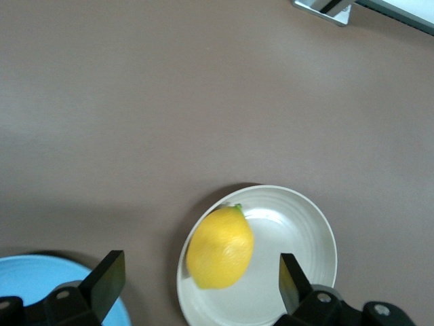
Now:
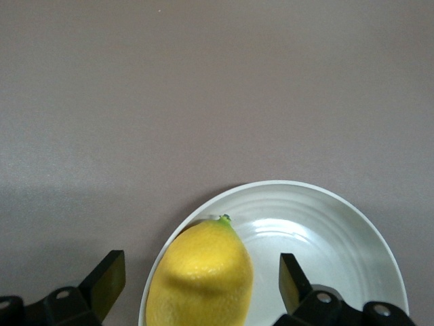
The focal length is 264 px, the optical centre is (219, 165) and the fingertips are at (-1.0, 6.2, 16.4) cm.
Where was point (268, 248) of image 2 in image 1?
[260, 226]
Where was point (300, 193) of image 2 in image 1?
[285, 194]
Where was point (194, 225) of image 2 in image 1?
[219, 208]
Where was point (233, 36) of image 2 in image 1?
[255, 75]
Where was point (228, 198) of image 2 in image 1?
[240, 193]
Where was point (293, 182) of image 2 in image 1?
[282, 187]
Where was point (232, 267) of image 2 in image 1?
[245, 237]
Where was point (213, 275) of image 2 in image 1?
[234, 241]
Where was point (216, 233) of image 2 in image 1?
[235, 216]
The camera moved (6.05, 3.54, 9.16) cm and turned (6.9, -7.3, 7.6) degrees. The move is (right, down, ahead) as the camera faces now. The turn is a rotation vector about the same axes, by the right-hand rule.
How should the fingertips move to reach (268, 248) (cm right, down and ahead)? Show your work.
Same point in image 1: (260, 226)
Lens distortion: small
Without the rotation = (260, 226) rotated by (-6.9, 7.3, -7.6) degrees = (308, 254)
Shift in x = 308 − 268 = 40 px
Pixels from centre = 308 − 219 = 89 px
Depth = (focal length × move right − pixels from centre × move ahead) / shift = (264 × 6.05 − 89 × 9.16) / 40 = (1597.2 − 815.24) / 40 = 781.96 / 40 = 19.5 cm
Right of the camera = (x − centre x) × depth / focal length = (268 − 219) × 19.5 / 264 = 3.6 cm
Down from the camera = (y − centre y) × depth / focal length = (248 − 165) × 19.5 / 264 = 6.1 cm
From the fingertips = (right, down, depth) − fingertips = (3.6, 6.1, 19.5) − (-1.0, 6.2, 16.4) = (4.6, -0.1, 3.1) cm
Between the fingers? no
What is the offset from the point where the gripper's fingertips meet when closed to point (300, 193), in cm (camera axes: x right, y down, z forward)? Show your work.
Same point in image 1: (285, 194)
Lens distortion: small
Without the rotation = (285, 194) rotated by (-6.9, 7.3, -7.6) degrees = (329, 217)
Shift in x = 329 − 300 = 29 px
Pixels from centre = 329 − 219 = 110 px
Depth = (focal length × move right − pixels from centre × move ahead) / shift = (264 × 6.05 − 110 × 9.16) / 29 = (1597.2 − 1007.6) / 29 = 589.6 / 29 = 20.3 cm
Right of the camera = (x − centre x) × depth / focal length = (300 − 219) × 20.3 / 264 = 6.2 cm
Down from the camera = (y − centre y) × depth / focal length = (193 − 165) × 20.3 / 264 = 2.2 cm
From the fingertips = (right, down, depth) − fingertips = (6.2, 2.2, 20.3) − (-1.0, 6.2, 16.4) = (7.2, -4.0, 3.9) cm
Between the fingers? no
